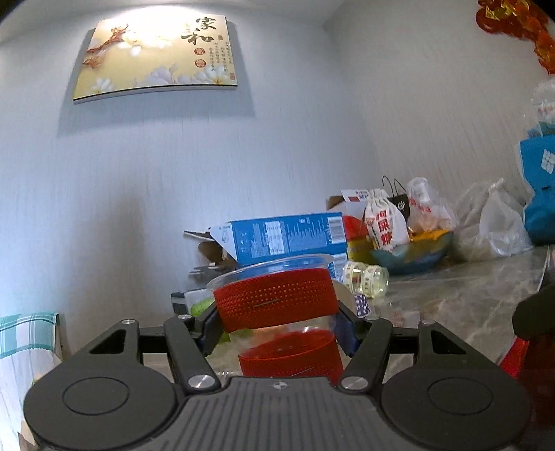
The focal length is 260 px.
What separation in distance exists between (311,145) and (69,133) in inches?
39.31

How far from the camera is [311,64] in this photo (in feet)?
3.788

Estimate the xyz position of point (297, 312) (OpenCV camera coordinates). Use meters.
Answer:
(0.009, 0.031, 0.115)

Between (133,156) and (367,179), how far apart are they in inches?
39.67

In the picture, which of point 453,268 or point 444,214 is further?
point 444,214

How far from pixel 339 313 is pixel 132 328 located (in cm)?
9.6

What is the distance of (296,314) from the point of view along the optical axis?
0.115 meters

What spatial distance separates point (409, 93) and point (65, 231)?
1.476m

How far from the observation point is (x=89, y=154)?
687 millimetres

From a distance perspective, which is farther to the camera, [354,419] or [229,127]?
[229,127]

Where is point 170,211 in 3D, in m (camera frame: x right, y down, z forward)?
(-0.347, -0.106, 0.787)

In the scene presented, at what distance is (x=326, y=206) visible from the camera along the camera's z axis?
1031mm

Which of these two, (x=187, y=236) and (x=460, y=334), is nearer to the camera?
(x=460, y=334)

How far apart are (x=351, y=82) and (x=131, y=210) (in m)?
1.304

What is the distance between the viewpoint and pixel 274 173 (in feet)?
3.153

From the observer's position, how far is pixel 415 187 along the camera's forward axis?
613 mm

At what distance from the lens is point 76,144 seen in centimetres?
66.6

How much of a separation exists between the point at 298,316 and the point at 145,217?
30.63 inches

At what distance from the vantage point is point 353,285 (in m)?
0.443

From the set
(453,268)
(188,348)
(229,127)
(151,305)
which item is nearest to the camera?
(188,348)

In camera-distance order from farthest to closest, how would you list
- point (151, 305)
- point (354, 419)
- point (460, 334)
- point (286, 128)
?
point (286, 128) > point (151, 305) > point (460, 334) > point (354, 419)

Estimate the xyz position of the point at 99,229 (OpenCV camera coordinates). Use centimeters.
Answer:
(-56.5, -4.8, 68.1)

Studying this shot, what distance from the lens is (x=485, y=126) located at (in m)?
0.649
